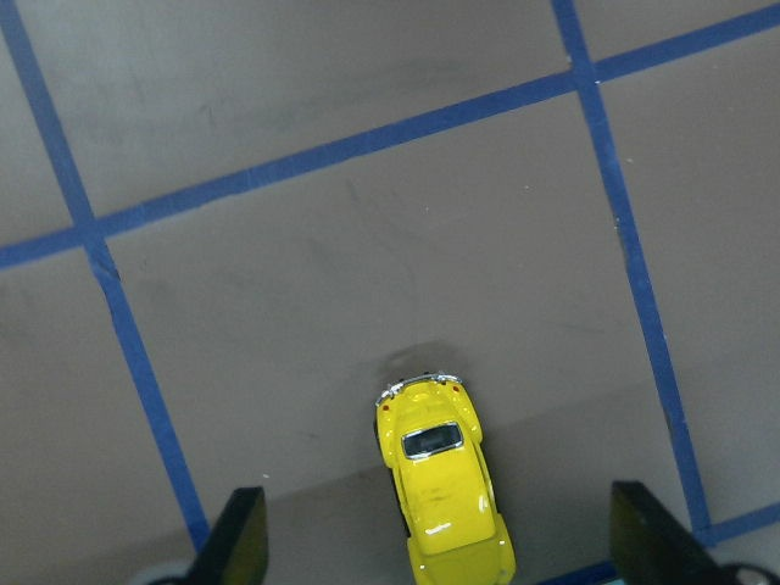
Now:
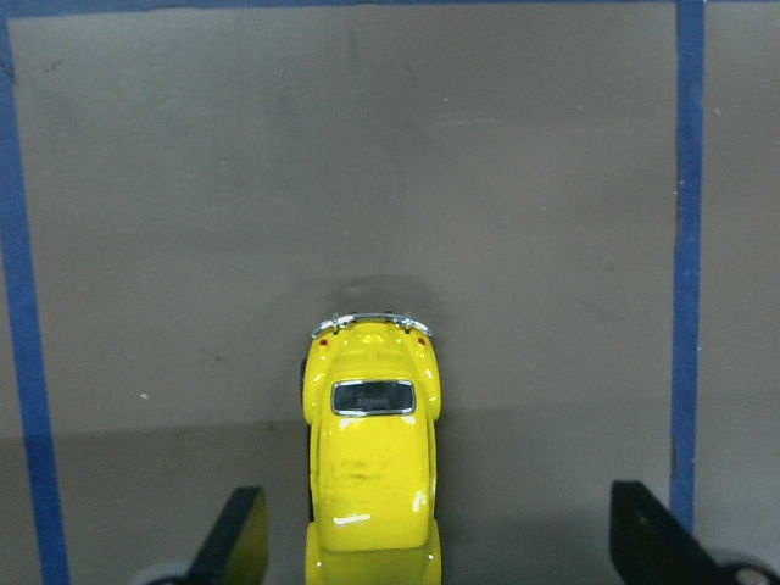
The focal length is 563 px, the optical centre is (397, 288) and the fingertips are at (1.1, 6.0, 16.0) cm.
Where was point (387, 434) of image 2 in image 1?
[448, 463]
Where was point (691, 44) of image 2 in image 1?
[597, 117]
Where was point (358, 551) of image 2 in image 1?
[449, 550]
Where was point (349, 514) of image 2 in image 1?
[435, 526]
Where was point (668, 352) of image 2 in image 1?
[643, 345]
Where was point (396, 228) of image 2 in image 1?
[416, 308]
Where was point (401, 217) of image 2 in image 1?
[418, 299]
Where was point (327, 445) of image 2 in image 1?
[408, 482]
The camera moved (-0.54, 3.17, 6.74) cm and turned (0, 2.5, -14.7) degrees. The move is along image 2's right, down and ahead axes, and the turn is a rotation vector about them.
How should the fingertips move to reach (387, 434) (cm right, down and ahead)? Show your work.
Match in image 1: (448, 463)
Lens distortion: small
Corrected for the turn = (448, 463) rotated by (0, -2.5, 14.7) degrees = (378, 467)
Parallax in y = 467 − 434 = 33 px
Pixels from centre = 467 − 288 = 179 px
Depth = (focal length × move down − pixels from centre × move ahead) / parallax = (563 × 3.17 − 179 × 6.74) / 33 = (1784.71 − 1206.46) / 33 = 578.25 / 33 = 17.5 cm
Right of the camera = (x − centre x) × depth / focal length = (387 − 397) × 17.5 / 563 = -0.3 cm
Down from the camera = (y − centre y) × depth / focal length = (434 − 288) × 17.5 / 563 = 4.5 cm
From the fingertips = (right, down, depth) − fingertips = (-0.3, 4.5, 17.5) − (1.1, 6.0, 16.0) = (-1.4, -1.5, 1.5) cm
If I closed now, would that point be between the fingertips? maybe
